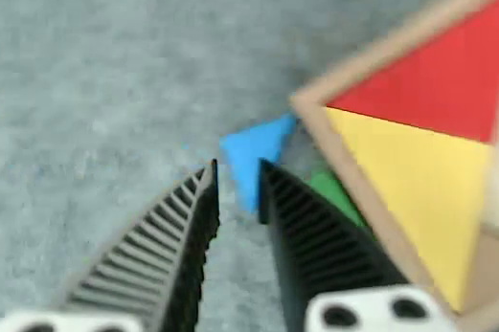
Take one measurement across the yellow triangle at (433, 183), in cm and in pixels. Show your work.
Actual span ≈ 4.8 cm
Edges: (391, 211), (490, 147)
Apparent span = √((490 - 391)² + (211 - 147)²) = 118 px
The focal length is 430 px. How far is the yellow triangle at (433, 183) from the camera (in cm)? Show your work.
Distance = focal length · actual span / apparent span = 430 · 4.8 / 118 = 17.5 cm
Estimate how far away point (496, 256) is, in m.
0.174
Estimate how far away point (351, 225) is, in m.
0.100
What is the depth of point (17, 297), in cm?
20.4
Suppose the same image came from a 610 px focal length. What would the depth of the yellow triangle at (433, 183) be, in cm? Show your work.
Distance = focal length · actual span / apparent span = 610 · 4.8 / 118 = 24.8 cm
